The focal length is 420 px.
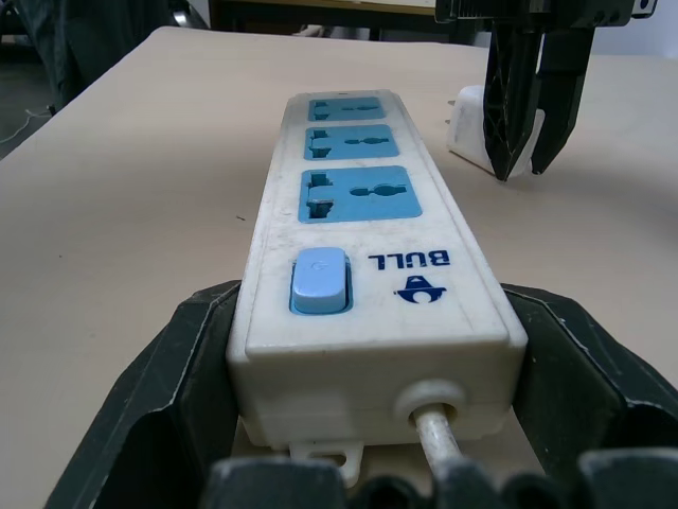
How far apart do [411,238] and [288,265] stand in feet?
0.096

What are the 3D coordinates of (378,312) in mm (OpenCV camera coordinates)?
(8, 11, 77)

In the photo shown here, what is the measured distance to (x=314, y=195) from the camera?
0.118 m

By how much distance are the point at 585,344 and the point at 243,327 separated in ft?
0.186

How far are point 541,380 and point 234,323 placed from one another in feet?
0.181

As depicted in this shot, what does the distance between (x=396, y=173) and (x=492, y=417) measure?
75 millimetres

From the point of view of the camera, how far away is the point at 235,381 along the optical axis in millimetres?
74

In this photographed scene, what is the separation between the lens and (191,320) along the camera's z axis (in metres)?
0.072

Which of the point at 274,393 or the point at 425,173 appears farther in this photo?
the point at 425,173

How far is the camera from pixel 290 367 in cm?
7.2

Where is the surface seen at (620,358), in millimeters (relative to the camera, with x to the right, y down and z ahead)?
(43, 16, 62)

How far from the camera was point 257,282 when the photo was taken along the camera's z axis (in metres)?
0.085

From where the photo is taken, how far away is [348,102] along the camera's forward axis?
7.55 inches

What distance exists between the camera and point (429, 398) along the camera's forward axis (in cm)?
7.5

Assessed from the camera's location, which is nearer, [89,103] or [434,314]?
[434,314]

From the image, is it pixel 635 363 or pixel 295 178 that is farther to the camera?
pixel 295 178

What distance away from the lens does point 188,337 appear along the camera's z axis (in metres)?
0.068

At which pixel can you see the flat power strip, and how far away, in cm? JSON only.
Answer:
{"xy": [366, 256], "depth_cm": 9.2}
